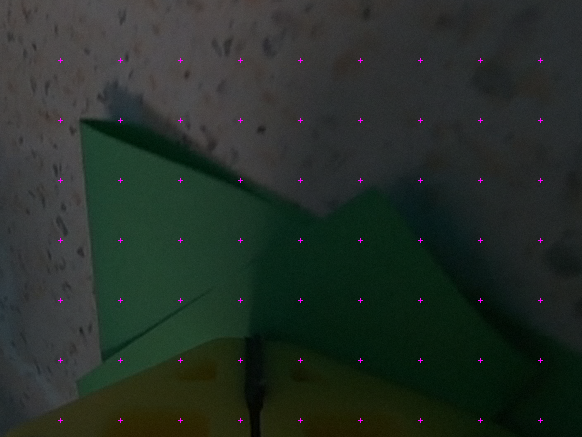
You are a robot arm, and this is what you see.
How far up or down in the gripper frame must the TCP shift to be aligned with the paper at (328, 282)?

Up: 2.1 cm

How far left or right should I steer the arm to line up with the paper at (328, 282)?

Right: 0.9 cm

